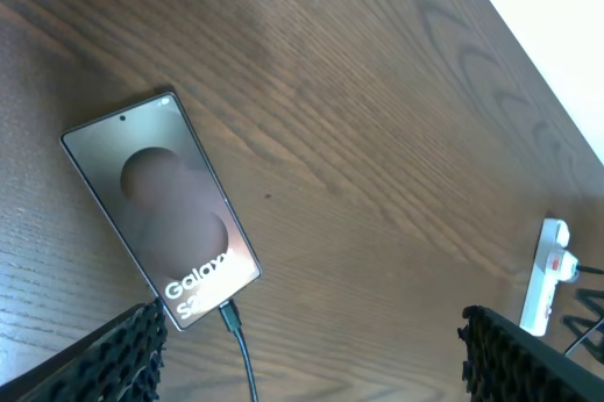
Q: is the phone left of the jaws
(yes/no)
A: Yes
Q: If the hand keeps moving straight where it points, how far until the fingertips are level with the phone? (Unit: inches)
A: Roughly 6.4 inches
